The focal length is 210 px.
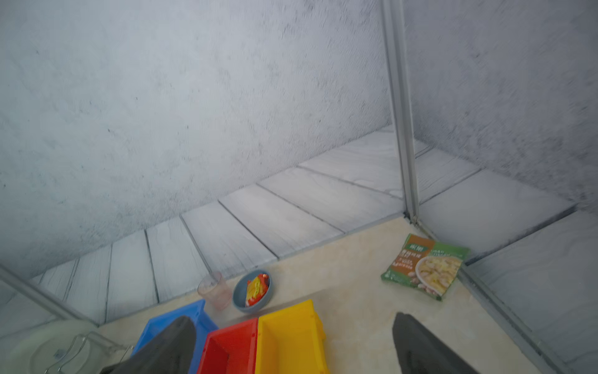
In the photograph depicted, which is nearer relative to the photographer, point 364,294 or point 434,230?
point 364,294

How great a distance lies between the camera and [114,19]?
394 mm

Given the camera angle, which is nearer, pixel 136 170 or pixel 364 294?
pixel 364 294

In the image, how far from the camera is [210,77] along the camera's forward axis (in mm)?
451

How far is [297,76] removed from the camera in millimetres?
467

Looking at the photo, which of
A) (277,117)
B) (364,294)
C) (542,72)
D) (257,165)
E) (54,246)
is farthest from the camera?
(54,246)

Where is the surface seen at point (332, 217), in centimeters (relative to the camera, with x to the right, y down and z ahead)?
(11.4, 5.1, 63.0)

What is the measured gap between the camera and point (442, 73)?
0.359m

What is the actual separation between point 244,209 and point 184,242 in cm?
21.4

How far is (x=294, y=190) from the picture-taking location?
589 mm

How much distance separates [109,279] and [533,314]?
102.9 cm

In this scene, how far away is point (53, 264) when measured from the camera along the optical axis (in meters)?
0.627

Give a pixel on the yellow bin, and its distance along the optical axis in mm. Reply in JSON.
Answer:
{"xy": [290, 340], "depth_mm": 445}

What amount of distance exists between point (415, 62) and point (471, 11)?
0.132 metres

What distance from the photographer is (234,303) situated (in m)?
0.533

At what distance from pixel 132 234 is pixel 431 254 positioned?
79.2 centimetres

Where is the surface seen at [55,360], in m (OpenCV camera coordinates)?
(-0.556, 0.347, 0.484)

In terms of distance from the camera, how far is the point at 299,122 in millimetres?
514
